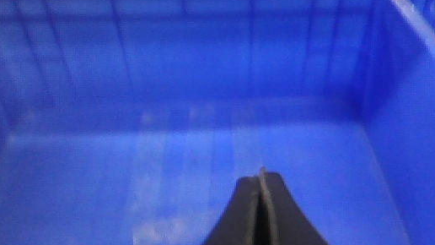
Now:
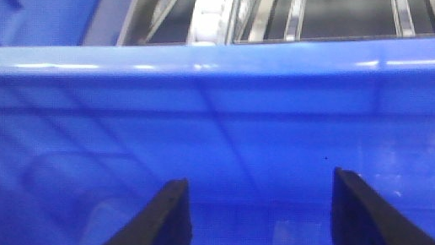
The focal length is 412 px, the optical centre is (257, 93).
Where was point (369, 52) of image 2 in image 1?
out of view
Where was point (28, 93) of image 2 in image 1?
[22, 3]
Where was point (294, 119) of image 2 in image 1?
[152, 20]
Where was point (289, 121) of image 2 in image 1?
[149, 21]
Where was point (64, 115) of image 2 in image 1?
[35, 20]
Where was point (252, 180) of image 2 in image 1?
[131, 78]
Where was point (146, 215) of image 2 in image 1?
on the gripper
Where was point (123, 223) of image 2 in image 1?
[44, 121]
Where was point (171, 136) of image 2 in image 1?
[90, 37]
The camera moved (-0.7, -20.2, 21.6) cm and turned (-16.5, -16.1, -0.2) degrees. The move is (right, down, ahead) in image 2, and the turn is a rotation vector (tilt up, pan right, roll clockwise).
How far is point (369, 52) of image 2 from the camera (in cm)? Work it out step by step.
Same point in image 1: out of view, so can't triangulate
Depth ≈ 14.7 cm
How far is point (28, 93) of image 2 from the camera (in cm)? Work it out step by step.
Same point in image 1: (22, 3)
Lens distortion: small
Without the rotation = (22, 3) rotated by (16.5, 16.1, 0.2) degrees = (142, -116)
Parallax in y = -116 - 93 = -209 px
Pixels from centre = -116 - 93 = -209 px
Depth = (focal length * move down - pixels from centre * move ahead) / parallax = (412 * (-20.2) - (-209) * 21.6) / (-209) = (-8322.4 - (-4514.4)) / (-209) = -3808 / (-209) = 18.2 cm
